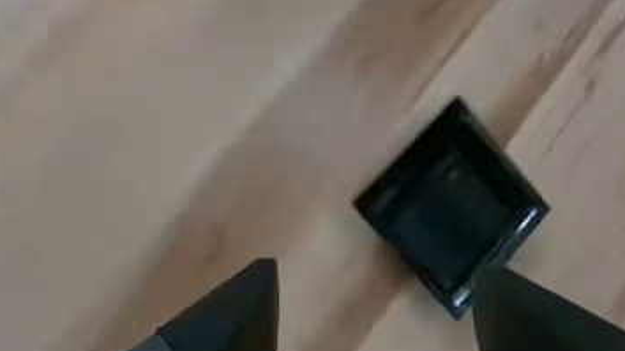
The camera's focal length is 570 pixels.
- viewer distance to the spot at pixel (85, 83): 20 cm.
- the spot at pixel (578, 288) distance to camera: 25 cm.
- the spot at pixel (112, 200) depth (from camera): 20 cm.
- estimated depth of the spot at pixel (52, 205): 20 cm.
